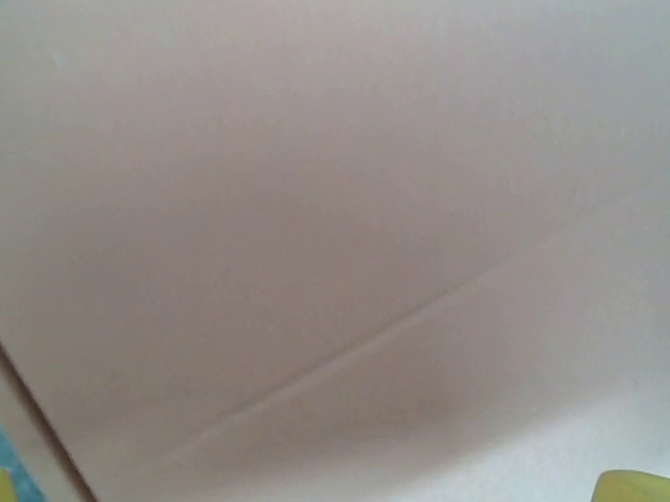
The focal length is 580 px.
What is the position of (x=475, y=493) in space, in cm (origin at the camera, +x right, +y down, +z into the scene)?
(3.0, 5.3, 12.4)

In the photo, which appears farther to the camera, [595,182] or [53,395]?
[595,182]

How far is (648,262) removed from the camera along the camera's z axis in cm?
13.1

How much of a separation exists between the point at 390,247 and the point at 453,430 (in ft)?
0.136

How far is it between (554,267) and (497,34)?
0.159ft

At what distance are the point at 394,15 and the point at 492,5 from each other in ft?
0.067

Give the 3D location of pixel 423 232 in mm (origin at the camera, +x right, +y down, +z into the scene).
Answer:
(17, -3, 114)

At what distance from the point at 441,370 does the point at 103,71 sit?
0.084 m

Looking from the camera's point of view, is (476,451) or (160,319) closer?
(160,319)

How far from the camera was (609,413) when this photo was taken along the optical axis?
5.21 inches

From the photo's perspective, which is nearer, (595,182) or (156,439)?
(156,439)

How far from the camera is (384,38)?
10.9cm

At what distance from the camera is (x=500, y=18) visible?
4.57 inches

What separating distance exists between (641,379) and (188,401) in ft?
0.332

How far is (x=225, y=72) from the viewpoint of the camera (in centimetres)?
10.1

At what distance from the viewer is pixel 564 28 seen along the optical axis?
120 mm

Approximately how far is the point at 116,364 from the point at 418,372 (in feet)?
0.190

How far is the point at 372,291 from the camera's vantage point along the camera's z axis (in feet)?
0.367

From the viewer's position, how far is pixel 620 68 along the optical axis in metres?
0.125

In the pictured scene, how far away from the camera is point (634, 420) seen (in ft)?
0.443

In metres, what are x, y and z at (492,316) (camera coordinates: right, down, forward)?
(0.032, 0.014, 0.120)
